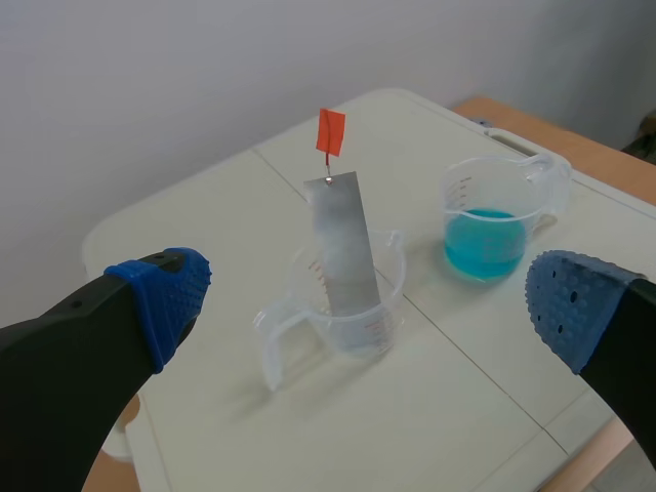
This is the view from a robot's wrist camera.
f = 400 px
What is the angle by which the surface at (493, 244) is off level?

around 86 degrees

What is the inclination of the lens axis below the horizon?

around 45 degrees

